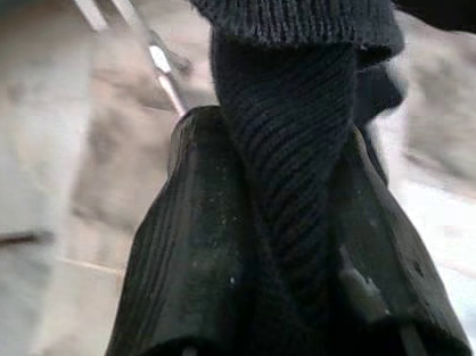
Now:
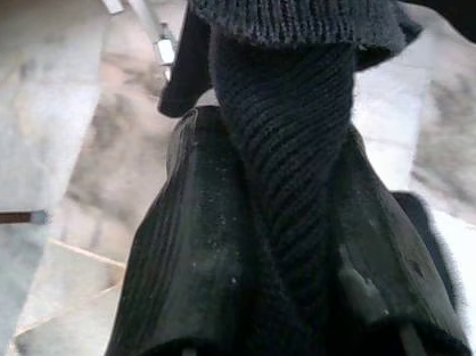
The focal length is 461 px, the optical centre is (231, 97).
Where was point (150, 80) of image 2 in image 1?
[143, 92]
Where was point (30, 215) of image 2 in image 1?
[34, 236]
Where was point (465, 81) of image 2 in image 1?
[445, 63]
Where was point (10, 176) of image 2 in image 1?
[11, 200]
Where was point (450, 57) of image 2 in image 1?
[428, 42]
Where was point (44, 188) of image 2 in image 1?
[47, 208]
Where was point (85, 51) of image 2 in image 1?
[74, 70]
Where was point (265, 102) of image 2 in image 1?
on the gripper
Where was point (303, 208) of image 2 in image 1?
on the gripper
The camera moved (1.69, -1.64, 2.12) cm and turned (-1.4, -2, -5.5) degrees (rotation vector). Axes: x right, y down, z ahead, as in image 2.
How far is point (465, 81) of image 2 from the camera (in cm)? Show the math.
Same point in image 1: (445, 63)
Lens distortion: small
Without the rotation = (445, 63) rotated by (1.4, 2, 5.5) degrees = (468, 73)
Disparity in y = 73 − 81 = -8 px, too small to triangulate
Depth by eye ≈ 87.5 cm
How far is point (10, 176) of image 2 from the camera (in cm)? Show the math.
Same point in image 1: (11, 200)
Lens distortion: small
Without the rotation = (11, 200) rotated by (1.4, 2, 5.5) degrees = (23, 166)
Disparity in x = 23 − 10 = 13 px
Pixels from centre = 23 − 231 = -208 px
Depth = (focal length × move right − pixels from centre × move ahead) / disparity = (461 × 1.69 − (-208) × 2.12) / 13 = (779.09 − (-440.96)) / 13 = 1220.05 / 13 = 93.8 cm
